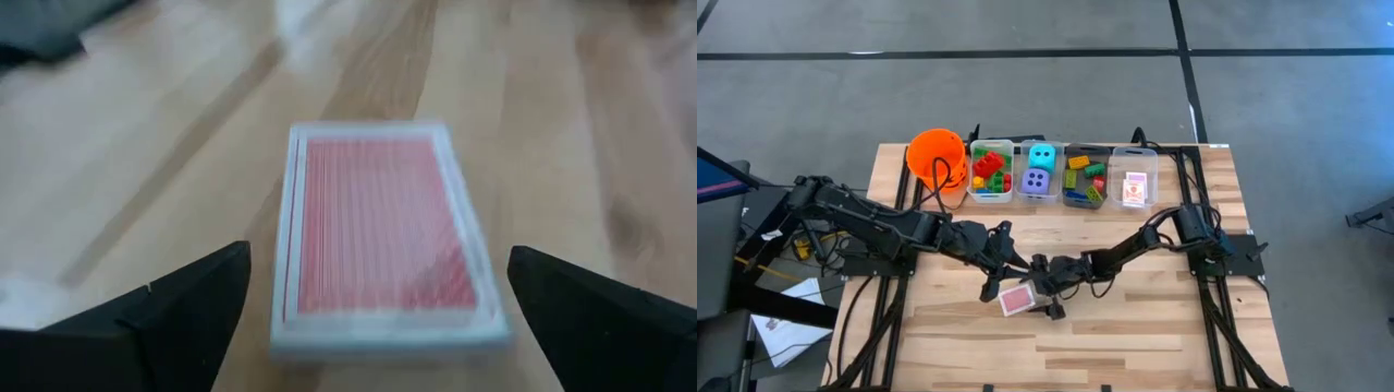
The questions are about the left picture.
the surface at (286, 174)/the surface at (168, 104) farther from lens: surface at (168, 104)
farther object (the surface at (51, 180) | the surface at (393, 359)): surface at (51, 180)
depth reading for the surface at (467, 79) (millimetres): 212
